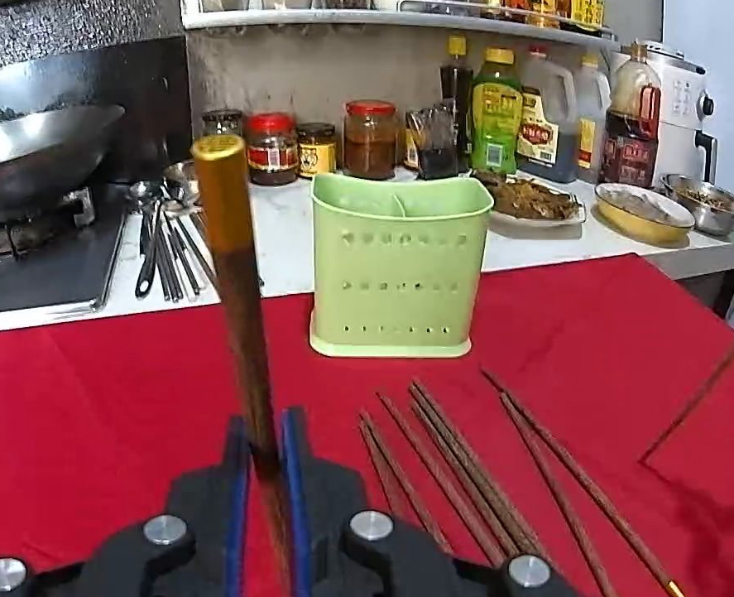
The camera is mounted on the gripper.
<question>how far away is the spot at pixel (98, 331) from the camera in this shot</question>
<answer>43.0 centimeters</answer>
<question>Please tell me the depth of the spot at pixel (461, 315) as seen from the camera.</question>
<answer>42.4 centimeters</answer>
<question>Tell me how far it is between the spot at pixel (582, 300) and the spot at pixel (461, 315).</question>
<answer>20.3 centimeters</answer>
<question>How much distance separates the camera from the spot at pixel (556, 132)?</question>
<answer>89.8 centimeters</answer>
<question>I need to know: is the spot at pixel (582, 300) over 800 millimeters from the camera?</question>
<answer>no</answer>
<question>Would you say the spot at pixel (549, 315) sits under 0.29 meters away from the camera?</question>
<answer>no</answer>
